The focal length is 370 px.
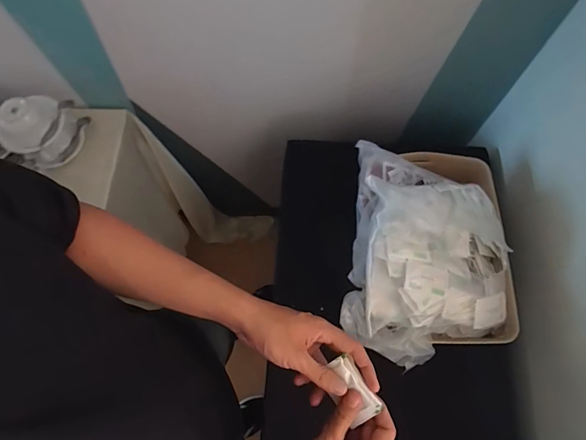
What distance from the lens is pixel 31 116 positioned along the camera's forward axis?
778mm

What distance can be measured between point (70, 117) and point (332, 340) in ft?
2.841

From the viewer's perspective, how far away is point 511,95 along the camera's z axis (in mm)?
795

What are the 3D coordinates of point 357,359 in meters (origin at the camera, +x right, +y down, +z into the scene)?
(0.076, 0.164, 0.441)

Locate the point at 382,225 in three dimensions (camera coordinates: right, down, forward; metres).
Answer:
(0.144, 0.009, 0.600)

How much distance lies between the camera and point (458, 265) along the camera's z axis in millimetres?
608

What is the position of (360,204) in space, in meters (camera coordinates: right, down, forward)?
(0.122, -0.029, 0.676)

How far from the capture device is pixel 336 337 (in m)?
0.448

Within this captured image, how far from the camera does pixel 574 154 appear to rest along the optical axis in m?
0.757

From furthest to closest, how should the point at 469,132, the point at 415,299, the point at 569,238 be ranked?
the point at 469,132, the point at 569,238, the point at 415,299

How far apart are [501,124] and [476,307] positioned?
18.46 inches

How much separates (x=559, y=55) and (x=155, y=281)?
804mm

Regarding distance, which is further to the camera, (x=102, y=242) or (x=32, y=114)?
(x=32, y=114)

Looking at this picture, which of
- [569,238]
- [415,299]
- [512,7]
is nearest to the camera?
[415,299]

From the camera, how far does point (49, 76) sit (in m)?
0.884

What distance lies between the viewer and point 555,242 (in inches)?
30.90

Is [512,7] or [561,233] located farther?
[561,233]

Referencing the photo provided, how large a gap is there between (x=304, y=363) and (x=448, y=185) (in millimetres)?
394

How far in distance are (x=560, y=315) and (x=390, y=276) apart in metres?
0.434

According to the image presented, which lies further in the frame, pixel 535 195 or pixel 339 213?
pixel 339 213

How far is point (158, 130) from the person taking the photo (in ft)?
3.441

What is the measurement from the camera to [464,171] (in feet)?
2.396

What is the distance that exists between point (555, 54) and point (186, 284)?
2.535 feet
